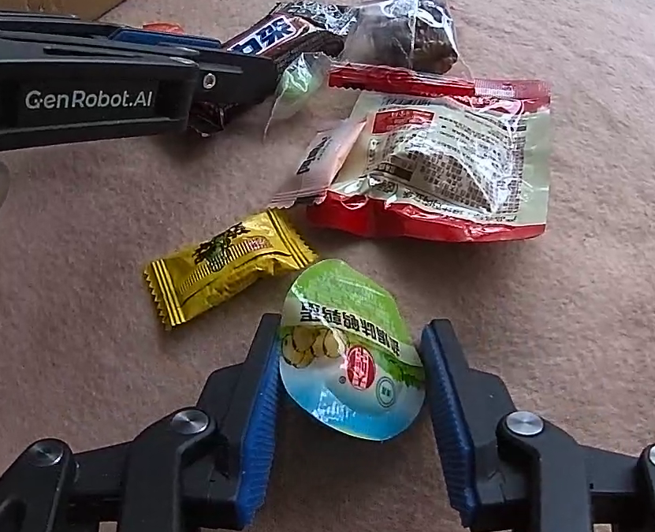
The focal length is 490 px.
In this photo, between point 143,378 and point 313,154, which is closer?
point 143,378

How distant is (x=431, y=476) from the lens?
108 millimetres

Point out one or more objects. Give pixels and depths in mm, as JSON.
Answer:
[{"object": "round green-lidded snack cup", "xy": [352, 360], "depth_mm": 107}]

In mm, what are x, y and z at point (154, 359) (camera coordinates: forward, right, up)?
(129, -49, -27)

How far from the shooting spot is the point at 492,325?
0.128 metres

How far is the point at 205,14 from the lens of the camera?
235 mm

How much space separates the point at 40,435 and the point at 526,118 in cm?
19.6

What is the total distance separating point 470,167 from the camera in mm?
146

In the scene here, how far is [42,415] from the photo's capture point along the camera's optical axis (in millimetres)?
121

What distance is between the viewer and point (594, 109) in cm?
17.4

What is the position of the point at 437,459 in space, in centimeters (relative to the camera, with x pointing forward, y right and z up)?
(11.0, 2.6, -4.8)

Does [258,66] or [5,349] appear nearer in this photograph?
[5,349]

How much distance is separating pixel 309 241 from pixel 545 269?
0.072m

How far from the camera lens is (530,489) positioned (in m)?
0.066

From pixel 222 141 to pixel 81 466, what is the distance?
5.15 inches

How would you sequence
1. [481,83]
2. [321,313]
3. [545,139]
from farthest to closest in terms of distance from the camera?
[481,83] → [545,139] → [321,313]

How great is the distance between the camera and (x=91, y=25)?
0.155 m

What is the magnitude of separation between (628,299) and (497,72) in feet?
0.380
